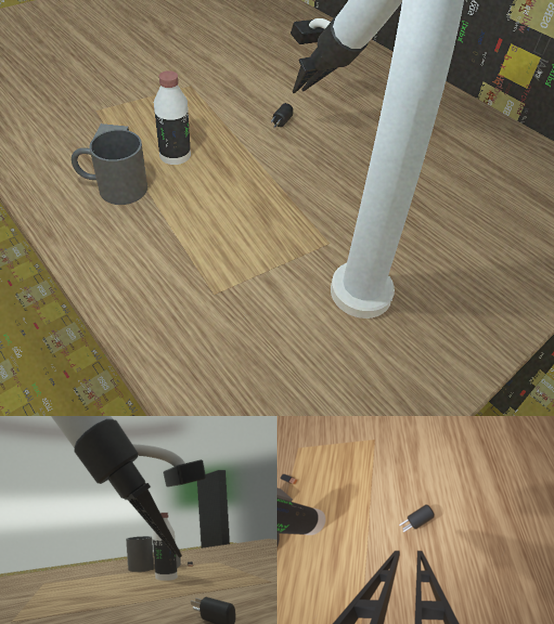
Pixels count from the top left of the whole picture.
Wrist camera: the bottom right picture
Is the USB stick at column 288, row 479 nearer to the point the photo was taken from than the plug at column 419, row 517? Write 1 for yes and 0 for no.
0
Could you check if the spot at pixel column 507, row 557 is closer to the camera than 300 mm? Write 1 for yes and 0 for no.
1
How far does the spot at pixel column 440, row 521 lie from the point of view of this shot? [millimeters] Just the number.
195
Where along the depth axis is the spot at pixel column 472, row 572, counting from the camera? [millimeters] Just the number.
173
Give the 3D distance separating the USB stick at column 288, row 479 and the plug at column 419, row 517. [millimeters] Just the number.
321
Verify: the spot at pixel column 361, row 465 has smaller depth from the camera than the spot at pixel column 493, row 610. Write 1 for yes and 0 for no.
0
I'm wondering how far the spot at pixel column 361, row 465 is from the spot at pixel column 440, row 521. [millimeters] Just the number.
215
